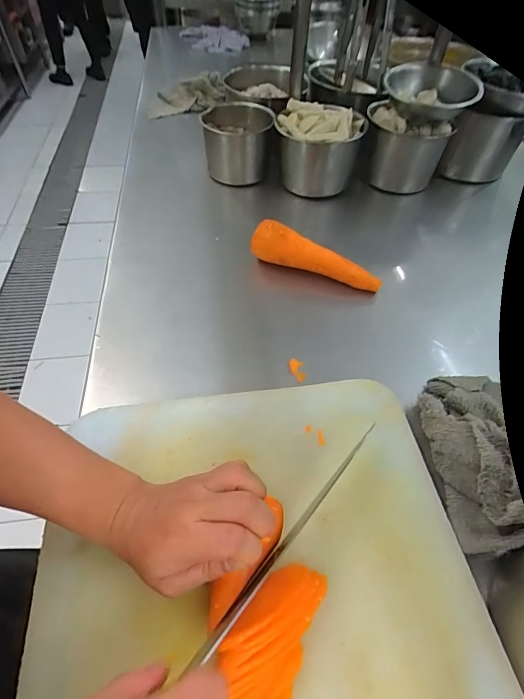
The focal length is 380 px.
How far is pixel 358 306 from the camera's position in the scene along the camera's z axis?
53.7 centimetres

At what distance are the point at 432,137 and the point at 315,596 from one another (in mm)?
703

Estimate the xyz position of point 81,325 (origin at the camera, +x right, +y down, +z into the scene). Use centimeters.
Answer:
(-73.4, -9.7, 155.8)

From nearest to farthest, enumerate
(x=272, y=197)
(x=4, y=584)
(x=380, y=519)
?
(x=380, y=519)
(x=4, y=584)
(x=272, y=197)

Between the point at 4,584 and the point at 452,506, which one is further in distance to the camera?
the point at 4,584

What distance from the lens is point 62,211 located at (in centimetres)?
201.4

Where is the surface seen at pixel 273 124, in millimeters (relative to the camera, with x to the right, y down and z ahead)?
(20, -390, 662)

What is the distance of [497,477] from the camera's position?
13.30 inches

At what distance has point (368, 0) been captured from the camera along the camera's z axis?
24.36 inches

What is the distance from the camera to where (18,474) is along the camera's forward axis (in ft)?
0.898

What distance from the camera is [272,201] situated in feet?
2.289

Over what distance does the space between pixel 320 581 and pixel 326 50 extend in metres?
1.341

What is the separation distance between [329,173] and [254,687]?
0.684 metres

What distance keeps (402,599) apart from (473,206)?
27.01 inches

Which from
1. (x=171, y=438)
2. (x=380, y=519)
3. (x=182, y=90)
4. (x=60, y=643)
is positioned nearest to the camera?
(x=60, y=643)

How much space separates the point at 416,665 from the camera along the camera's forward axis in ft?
0.920

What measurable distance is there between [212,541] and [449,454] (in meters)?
0.243

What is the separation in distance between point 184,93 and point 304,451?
0.928m

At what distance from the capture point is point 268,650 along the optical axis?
10.20 inches

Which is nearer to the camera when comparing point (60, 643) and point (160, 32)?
point (60, 643)

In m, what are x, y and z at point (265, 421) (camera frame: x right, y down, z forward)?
(0.003, 0.073, 0.387)

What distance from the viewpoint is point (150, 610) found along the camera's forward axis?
29.6 cm

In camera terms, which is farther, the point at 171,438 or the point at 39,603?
the point at 171,438
